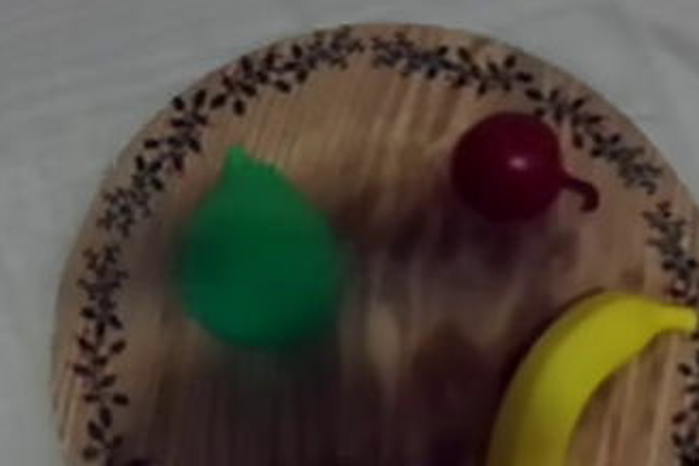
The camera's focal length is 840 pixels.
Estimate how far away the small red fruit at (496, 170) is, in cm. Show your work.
Real size ≈ 4.9 cm
Edges: (451, 181), (561, 156)
Apparent size = sqrt((561 - 451)^2 + (181 - 156)^2) = 113 px
Depth = focal length * real size / apparent size = 840 * 4.9 / 113 = 36.4 cm
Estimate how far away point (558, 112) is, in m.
0.377
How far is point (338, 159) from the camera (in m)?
0.359
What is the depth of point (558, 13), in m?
0.392
